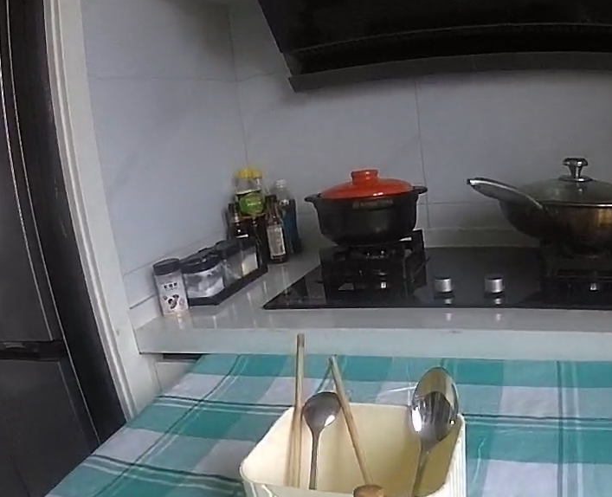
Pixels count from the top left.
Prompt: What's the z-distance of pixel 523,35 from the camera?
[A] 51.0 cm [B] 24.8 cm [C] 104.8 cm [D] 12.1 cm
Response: C

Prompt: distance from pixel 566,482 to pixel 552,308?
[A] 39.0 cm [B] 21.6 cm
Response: A

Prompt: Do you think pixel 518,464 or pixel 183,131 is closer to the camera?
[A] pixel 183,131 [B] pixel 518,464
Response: B

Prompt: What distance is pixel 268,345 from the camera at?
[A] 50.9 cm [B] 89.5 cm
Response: B

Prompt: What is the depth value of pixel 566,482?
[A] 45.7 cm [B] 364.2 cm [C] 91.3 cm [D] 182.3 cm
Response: A

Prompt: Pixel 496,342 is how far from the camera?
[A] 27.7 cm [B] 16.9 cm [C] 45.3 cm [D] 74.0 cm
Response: D

